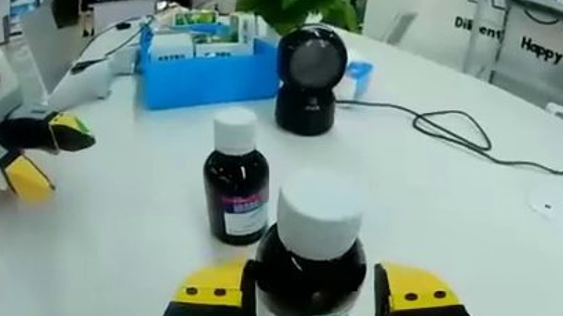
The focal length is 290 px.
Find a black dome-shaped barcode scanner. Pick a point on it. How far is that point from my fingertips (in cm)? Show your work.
Where the fingertips would meet: at (350, 243), depth ~ 12.8 cm
Black dome-shaped barcode scanner: at (311, 60), depth ~ 34.8 cm
Forward = object depth - fingertip depth = 34.8 - 12.8 = 22.0 cm
Right of the fingertips ~ -2.9 cm
Down from the fingertips ~ -13.3 cm
Total distance = sqrt(forward**2 + right**2 + down**2) = sqrt(22.0**2 + (-2.9)**2 + (-13.3)**2) = 25.9 cm
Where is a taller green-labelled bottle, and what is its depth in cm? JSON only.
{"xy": [311, 258], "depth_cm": 9.4}
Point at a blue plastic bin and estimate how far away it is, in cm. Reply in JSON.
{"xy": [200, 80], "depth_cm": 40.8}
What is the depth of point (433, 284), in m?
0.081
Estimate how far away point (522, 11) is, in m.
1.936
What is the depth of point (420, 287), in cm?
8.0
